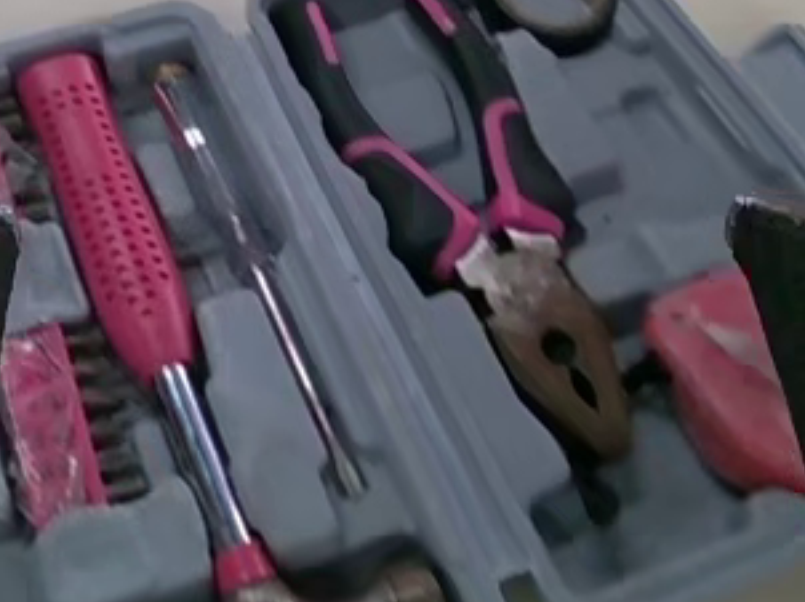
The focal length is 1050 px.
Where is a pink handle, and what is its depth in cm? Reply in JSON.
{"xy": [131, 273], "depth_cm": 25.6}
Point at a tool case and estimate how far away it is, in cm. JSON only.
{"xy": [659, 126], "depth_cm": 29.4}
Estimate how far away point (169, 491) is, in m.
0.23
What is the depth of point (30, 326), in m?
0.25
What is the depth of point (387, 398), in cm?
23.6
